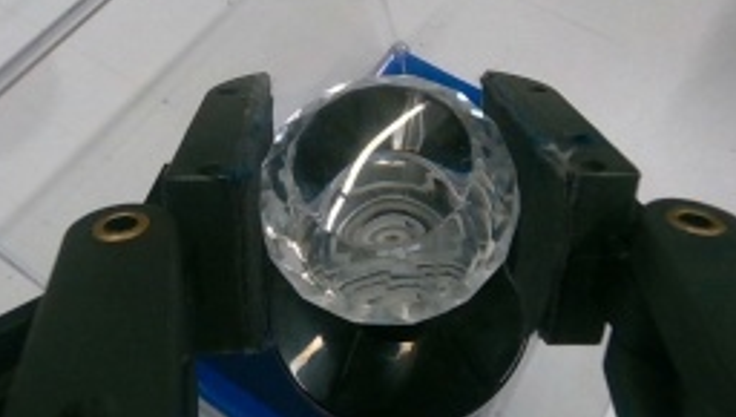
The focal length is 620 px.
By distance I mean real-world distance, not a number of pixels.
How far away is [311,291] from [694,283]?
4.8cm

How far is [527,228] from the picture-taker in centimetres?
9.4

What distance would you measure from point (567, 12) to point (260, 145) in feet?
0.663

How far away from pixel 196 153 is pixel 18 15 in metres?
0.210

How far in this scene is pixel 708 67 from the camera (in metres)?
0.245

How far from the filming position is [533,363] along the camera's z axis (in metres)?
0.192

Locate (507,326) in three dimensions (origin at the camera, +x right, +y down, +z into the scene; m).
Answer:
(0.024, 0.020, 0.111)

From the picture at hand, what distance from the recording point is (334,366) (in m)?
0.107

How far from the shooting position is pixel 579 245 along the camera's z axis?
84 millimetres

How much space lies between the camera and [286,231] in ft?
0.299

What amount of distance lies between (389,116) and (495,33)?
16.9 cm

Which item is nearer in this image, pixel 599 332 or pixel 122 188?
pixel 599 332

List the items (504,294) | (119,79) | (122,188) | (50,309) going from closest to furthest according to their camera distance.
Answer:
(50,309) → (504,294) → (119,79) → (122,188)

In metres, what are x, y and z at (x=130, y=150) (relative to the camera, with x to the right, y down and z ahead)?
(-0.084, -0.020, 0.216)

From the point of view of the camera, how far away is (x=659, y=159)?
8.88 inches

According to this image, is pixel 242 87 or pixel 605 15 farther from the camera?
pixel 605 15

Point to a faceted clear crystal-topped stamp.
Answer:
(389, 211)

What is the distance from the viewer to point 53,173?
212mm
